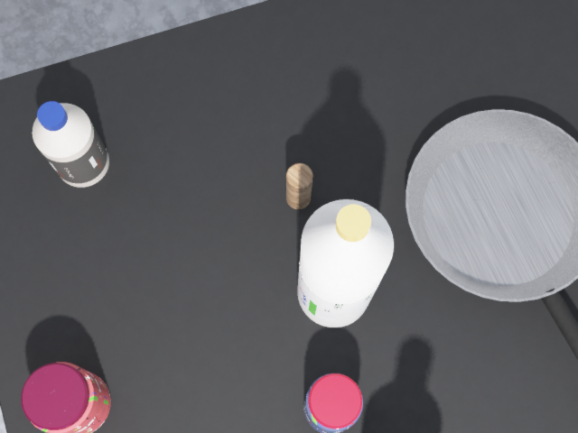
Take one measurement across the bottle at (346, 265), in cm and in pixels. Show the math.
Physical size ~ 8.3 cm
Edge pixels: (301, 243), (379, 282)
Size in pixels = sqrt((379 - 301)**2 + (282 - 243)**2) = 87 px
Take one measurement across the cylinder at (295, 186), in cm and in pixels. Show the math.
Physical size ~ 2.8 cm
Edge pixels: (286, 186), (311, 186)
Size in pixels = 311 - 286 = 25 px
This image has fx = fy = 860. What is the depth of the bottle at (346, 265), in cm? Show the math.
Distance from the camera = focal length * physical size / size in pixels = 860 * 8.3 / 87 = 82.0 cm
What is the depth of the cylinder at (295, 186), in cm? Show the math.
Distance from the camera = focal length * physical size / size in pixels = 860 * 2.8 / 25 = 96.3 cm
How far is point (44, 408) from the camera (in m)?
0.887
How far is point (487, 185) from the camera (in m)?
1.077
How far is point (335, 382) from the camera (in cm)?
89.6
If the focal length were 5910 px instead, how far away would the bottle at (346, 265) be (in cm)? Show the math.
Distance from the camera = focal length * physical size / size in pixels = 5910 * 8.3 / 87 = 563.8 cm
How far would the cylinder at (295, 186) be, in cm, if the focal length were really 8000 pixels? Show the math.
Distance from the camera = focal length * physical size / size in pixels = 8000 * 2.8 / 25 = 896.0 cm
